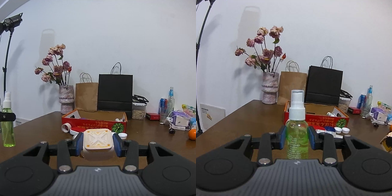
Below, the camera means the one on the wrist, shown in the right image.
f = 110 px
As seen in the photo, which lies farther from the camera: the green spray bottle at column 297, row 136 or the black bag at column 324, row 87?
The black bag
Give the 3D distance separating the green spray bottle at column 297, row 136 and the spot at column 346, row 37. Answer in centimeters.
About 100.6 cm
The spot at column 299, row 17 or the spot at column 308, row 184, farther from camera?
The spot at column 299, row 17
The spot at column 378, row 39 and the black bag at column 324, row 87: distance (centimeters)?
About 81.9 cm
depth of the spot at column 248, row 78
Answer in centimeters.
About 93.3 cm
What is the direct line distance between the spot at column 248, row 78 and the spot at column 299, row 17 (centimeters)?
About 70.7 cm
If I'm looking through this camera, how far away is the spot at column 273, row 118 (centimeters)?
About 59.6 cm
